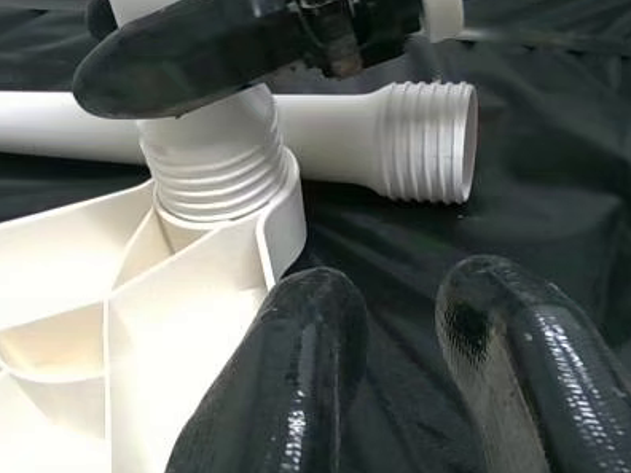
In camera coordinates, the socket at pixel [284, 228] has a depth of 24 cm.
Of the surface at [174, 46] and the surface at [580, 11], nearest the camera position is the surface at [174, 46].
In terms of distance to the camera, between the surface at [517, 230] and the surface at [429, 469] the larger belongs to the surface at [517, 230].
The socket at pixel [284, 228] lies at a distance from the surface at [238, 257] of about 2 cm.
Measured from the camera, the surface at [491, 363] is 8 cm away.
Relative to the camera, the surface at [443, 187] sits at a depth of 25 cm.
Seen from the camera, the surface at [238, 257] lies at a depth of 23 cm.
